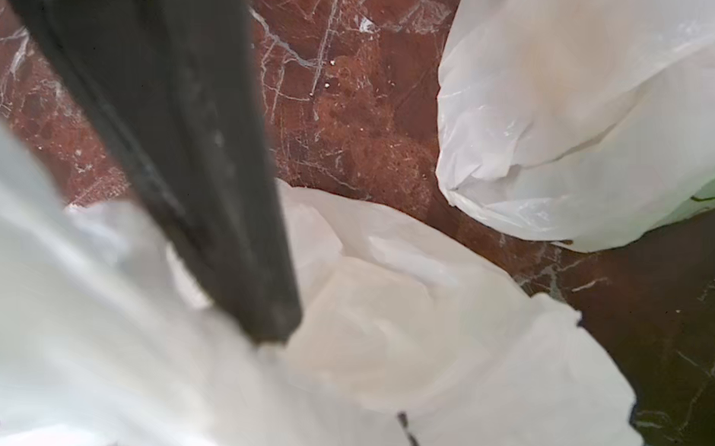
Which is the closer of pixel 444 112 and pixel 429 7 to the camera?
pixel 444 112

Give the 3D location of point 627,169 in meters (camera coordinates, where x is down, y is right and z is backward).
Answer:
(-0.021, 0.111, -0.209)

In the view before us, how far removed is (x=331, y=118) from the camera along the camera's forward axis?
0.323 meters

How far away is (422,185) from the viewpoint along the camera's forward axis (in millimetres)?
308

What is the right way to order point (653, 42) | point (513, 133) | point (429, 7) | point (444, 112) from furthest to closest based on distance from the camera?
point (429, 7) → point (444, 112) → point (513, 133) → point (653, 42)

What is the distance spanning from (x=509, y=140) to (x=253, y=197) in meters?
0.205

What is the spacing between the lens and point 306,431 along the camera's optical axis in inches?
2.59

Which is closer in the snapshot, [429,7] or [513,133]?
[513,133]

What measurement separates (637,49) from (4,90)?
0.394 metres

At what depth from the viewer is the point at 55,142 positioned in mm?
345

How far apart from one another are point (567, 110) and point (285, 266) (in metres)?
0.188

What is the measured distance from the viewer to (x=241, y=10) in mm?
60

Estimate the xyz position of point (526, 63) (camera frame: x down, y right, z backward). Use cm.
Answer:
(-7.1, 8.0, -23.5)

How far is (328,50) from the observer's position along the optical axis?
33.1 centimetres

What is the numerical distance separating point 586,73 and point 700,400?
0.573ft

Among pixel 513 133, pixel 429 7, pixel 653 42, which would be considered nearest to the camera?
pixel 653 42

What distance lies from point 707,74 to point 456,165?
11.6 cm

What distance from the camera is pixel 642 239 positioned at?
0.286m

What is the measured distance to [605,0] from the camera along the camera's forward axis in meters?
0.204

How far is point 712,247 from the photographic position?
281 millimetres

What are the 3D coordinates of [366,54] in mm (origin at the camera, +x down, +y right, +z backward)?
(-104, 6, -328)
